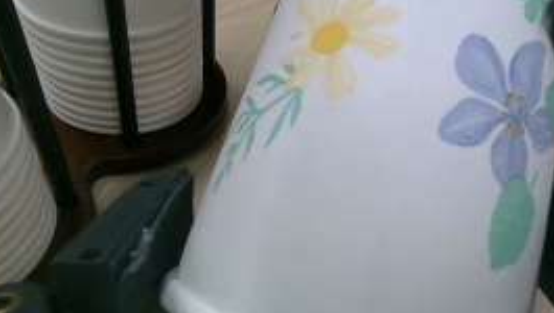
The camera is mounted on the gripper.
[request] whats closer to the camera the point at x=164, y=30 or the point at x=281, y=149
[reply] the point at x=281, y=149
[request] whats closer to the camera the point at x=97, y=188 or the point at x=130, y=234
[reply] the point at x=130, y=234
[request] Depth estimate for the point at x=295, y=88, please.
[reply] 7.1 cm
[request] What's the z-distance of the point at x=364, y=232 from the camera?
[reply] 6.3 cm
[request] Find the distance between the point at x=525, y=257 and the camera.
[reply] 6.6 cm
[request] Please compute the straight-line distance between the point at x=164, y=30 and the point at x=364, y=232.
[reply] 14.7 cm
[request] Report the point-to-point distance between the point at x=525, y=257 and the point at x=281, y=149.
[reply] 4.1 cm
